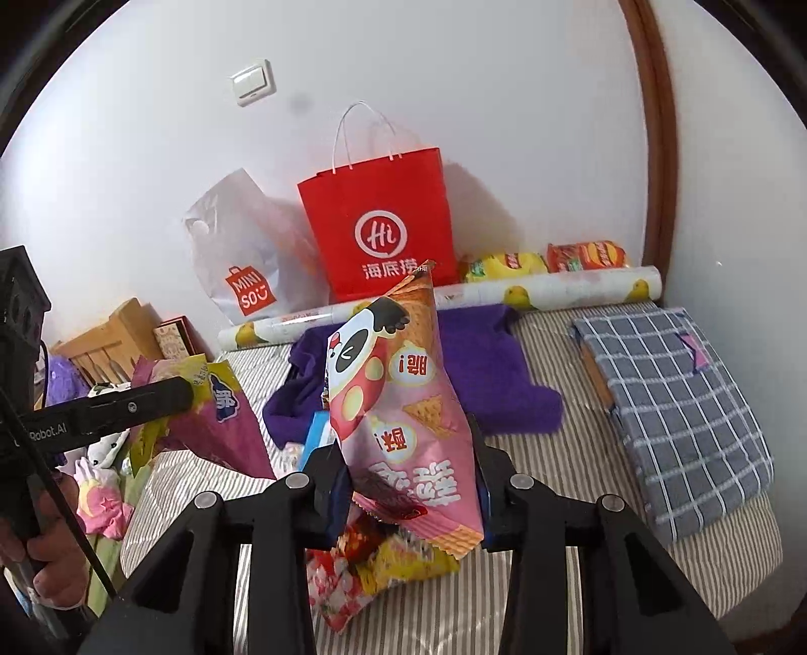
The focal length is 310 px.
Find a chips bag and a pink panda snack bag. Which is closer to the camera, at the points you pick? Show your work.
Chips bag: at (222, 418), depth ≈ 15.1 cm
Pink panda snack bag: at (404, 403), depth ≈ 9.0 cm
Comparison: 9.0 < 15.1
Answer: pink panda snack bag
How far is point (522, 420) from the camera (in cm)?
32.6
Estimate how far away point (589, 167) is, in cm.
47.2
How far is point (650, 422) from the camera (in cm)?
25.9
